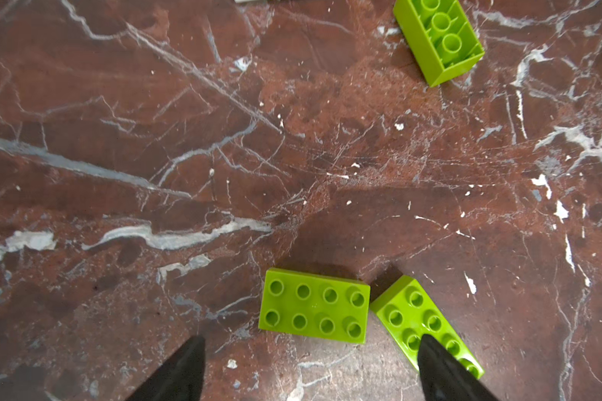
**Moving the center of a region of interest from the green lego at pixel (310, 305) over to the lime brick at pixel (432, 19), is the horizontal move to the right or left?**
right

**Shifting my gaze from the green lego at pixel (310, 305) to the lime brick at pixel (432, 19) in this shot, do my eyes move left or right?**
right

